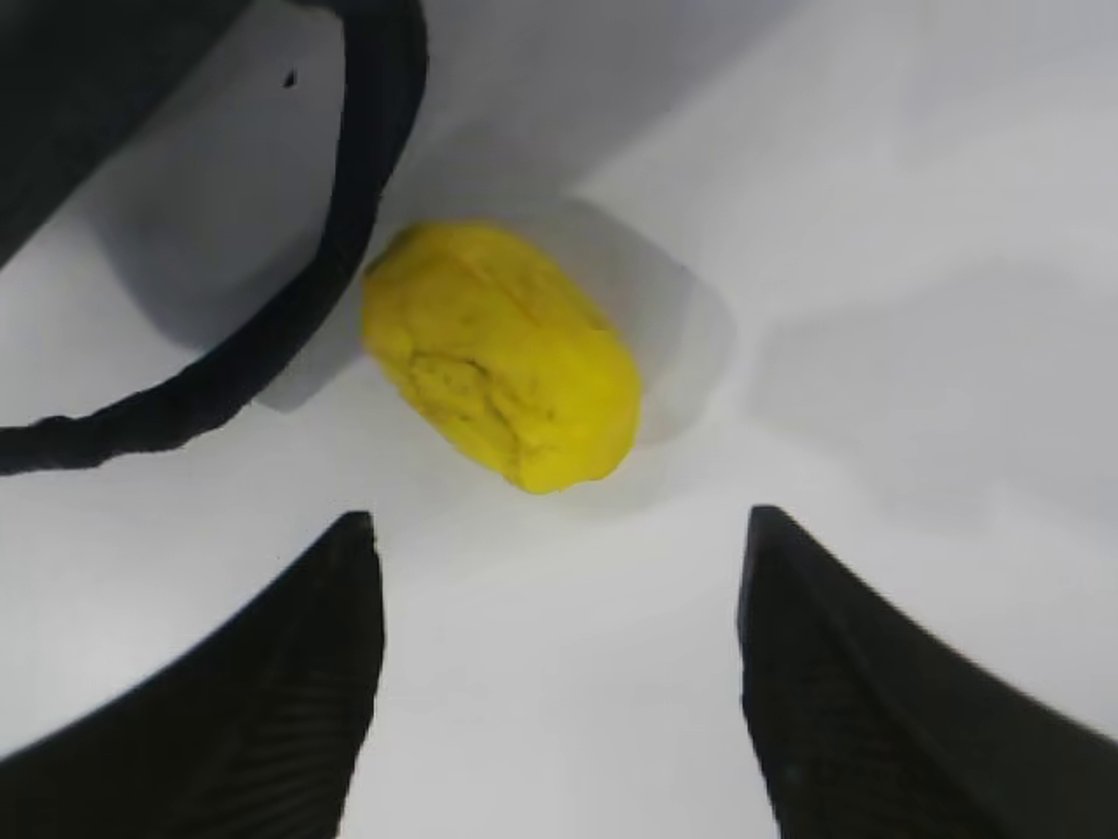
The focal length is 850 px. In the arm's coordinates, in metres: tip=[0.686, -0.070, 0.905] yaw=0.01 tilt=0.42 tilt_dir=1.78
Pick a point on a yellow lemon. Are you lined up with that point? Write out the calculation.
Yellow lemon: at (502, 355)
Spot straight below the gripper: (578, 488)
Error right in the picture: about -0.017 m
Error up in the picture: about 0.032 m
Picture right, in the arm's axes = (cos(yaw), sin(yaw)) = (cos(0.01), sin(0.01)) = (1.000, 0.010)
Picture up, in the arm's axes = (-sin(yaw), cos(yaw)) = (-0.010, 1.000)
Move = error right * picture right + error up * picture up = -0.017 * (1.000, 0.010) + 0.032 * (-0.010, 1.000) = (-0.017, 0.032) m
Target = tip + move = (0.686, -0.070) + (-0.017, 0.032) = (0.669, -0.038) m
Length of the move = sqrt((-0.017)^2 + 0.032^2) = 0.036 m
Lined up (within 0.02 m)? 0.036 >= 0.02, so no
